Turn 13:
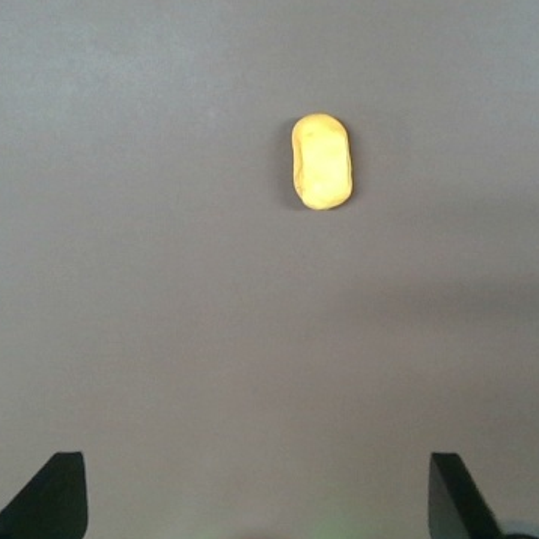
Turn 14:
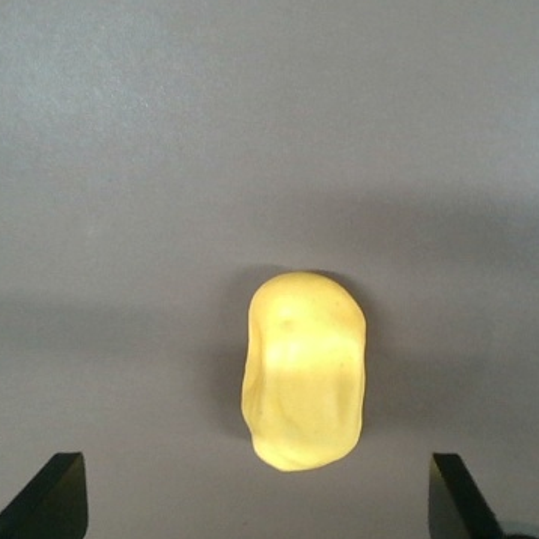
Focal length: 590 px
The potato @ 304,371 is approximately 0.051 m in width.
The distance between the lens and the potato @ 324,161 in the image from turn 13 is 0.551 m.
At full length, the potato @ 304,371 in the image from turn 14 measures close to 0.085 m.
